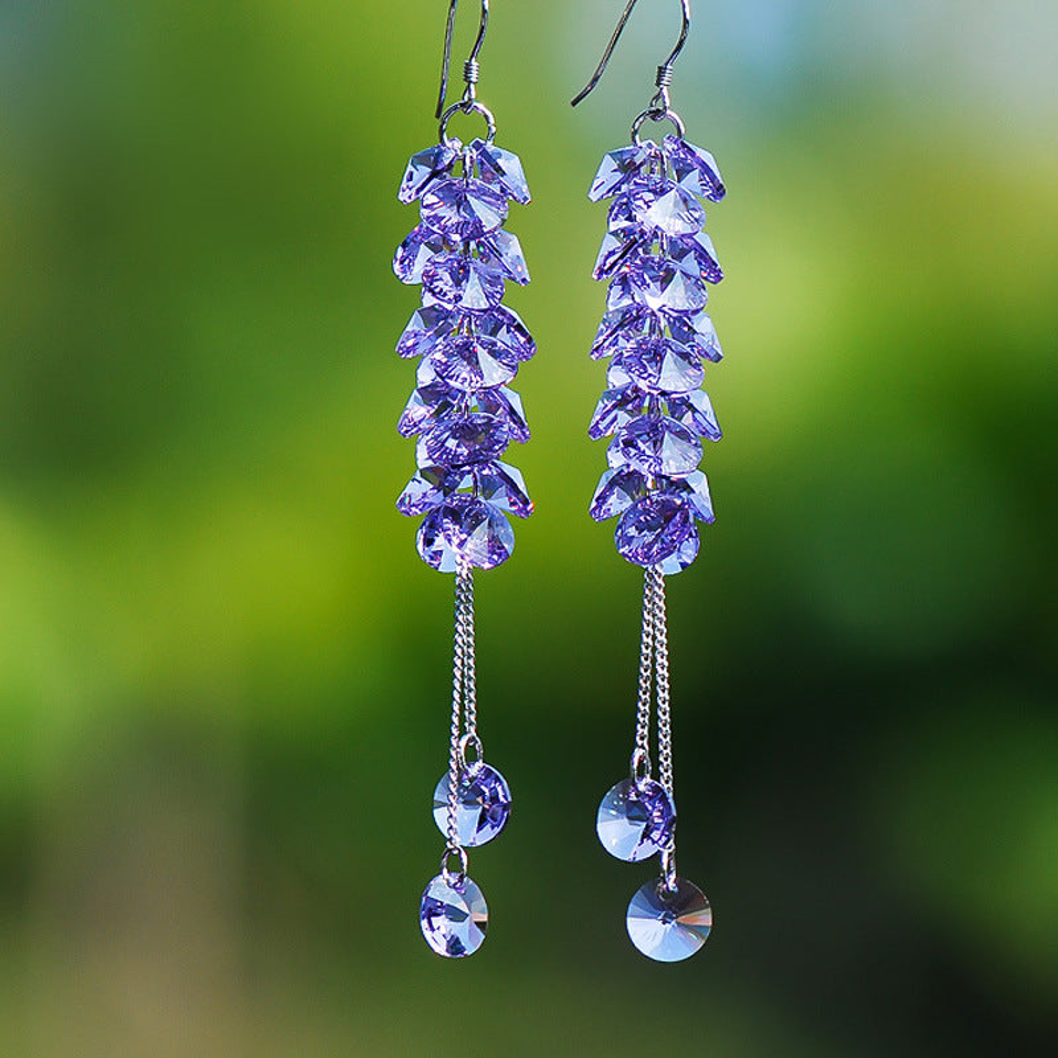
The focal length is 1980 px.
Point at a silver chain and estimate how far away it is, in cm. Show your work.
Location: (661, 676)
Opposite edges: (656, 568), (669, 795)
Span in the image = sqrt((669 - 656)^2 + (795 - 568)^2) = 227 px
True span ≈ 2.2 cm
Distance = focal length * true span / span in the image = 1980 * 2.2 / 227 = 19.2 cm
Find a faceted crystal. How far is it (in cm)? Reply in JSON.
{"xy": [471, 363], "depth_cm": 18.2}
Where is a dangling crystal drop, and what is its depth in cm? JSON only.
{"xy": [669, 921], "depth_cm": 19.5}
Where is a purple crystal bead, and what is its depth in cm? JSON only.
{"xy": [464, 534], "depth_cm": 18.4}
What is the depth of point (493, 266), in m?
0.182
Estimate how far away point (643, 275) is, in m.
0.183
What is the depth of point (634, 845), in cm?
19.3
